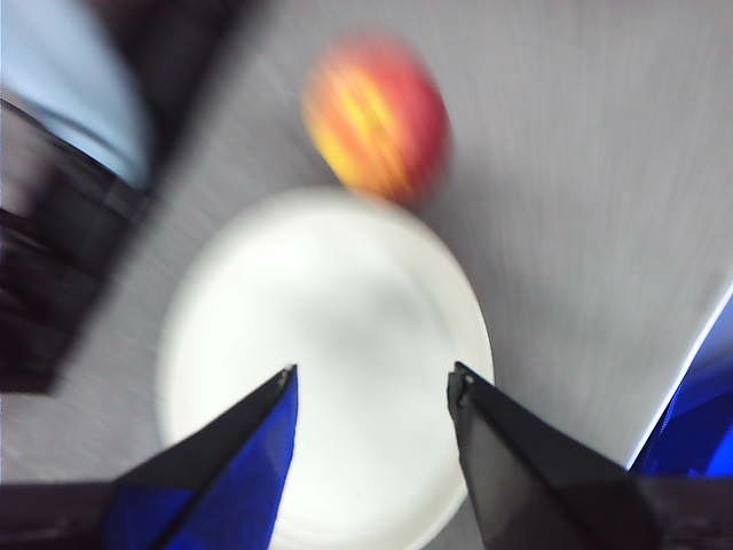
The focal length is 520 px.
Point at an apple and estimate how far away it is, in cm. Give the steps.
Pixel: (377, 115)
Edge pixels: (326, 159), (434, 82)
Span in the image = √((434 − 326)² + (159 − 82)²) = 133 px
Actual span ≈ 6.8 cm
Distance from the camera = focal length × actual span / span in the image = 520 × 6.8 / 133 = 26.6 cm
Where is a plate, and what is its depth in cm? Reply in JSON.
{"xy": [326, 345], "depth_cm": 31.5}
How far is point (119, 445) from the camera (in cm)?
36.3
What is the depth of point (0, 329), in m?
0.387
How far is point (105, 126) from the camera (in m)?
0.370
